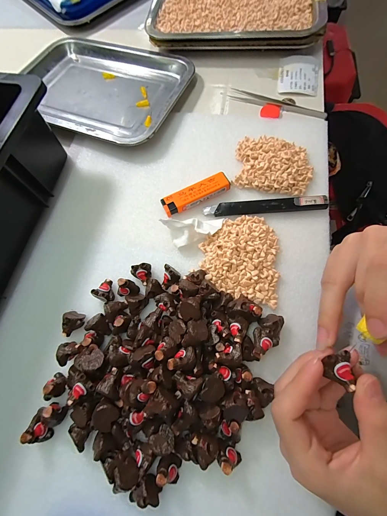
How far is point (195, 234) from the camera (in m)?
0.26
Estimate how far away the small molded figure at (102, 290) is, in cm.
24.8
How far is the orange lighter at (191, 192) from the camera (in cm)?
28.5
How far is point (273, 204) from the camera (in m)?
0.27
